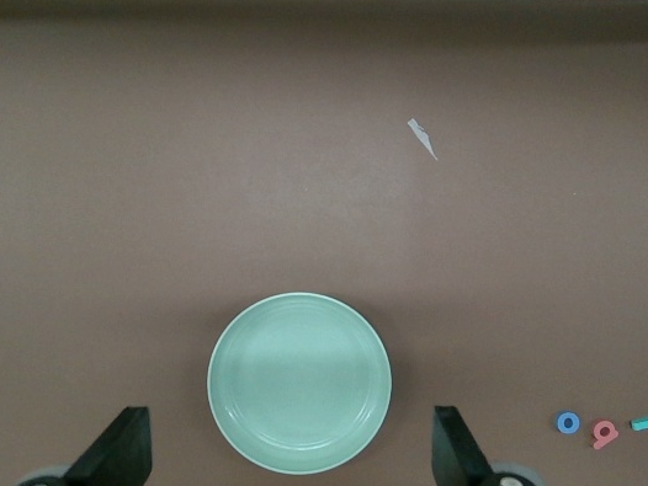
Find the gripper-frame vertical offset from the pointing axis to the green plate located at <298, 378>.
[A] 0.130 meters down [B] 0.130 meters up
A
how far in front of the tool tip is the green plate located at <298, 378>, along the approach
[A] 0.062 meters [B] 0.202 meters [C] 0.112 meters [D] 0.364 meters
D
